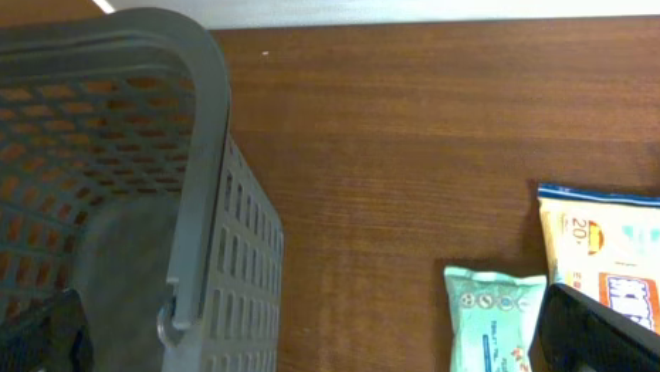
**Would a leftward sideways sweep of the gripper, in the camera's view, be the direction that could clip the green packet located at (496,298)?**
no

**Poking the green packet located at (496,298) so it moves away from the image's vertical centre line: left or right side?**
left

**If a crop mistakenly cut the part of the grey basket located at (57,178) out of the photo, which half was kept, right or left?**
right

